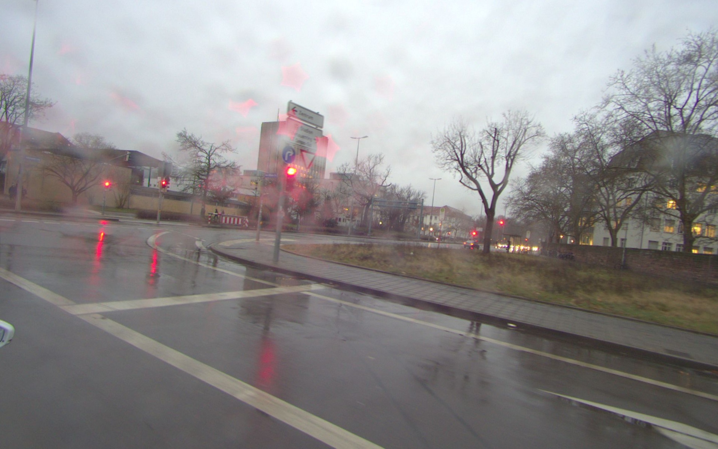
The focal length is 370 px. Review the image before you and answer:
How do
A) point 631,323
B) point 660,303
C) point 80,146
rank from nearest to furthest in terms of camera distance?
point 631,323 < point 660,303 < point 80,146

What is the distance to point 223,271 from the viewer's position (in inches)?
396

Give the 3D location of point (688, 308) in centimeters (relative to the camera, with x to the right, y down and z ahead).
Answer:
(947, 206, 1068)

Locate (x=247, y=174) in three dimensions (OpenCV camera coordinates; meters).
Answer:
(-3.82, -1.96, 12.43)

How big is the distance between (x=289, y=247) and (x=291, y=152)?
5719 mm

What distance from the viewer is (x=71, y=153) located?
38.1m

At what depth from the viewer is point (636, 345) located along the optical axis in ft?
22.5

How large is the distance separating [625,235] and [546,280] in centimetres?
5974

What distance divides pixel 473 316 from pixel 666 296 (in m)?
9.76

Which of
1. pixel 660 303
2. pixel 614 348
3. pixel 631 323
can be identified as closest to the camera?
pixel 614 348

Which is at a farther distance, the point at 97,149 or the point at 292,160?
the point at 97,149

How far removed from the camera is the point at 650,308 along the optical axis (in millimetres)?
10175

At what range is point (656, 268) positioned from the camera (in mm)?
32583

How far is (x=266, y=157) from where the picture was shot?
12.5 meters

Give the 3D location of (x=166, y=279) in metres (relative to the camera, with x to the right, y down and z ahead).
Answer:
(-4.18, 0.93, 7.95)

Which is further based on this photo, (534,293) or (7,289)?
(7,289)

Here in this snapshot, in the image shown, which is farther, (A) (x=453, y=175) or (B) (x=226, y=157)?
(A) (x=453, y=175)

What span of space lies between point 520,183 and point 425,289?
6303cm

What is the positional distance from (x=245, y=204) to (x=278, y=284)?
451 cm

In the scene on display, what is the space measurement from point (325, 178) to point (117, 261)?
670 centimetres

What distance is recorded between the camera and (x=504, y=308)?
8806 mm

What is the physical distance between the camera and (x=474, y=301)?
944cm

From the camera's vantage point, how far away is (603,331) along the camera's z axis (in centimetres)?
756
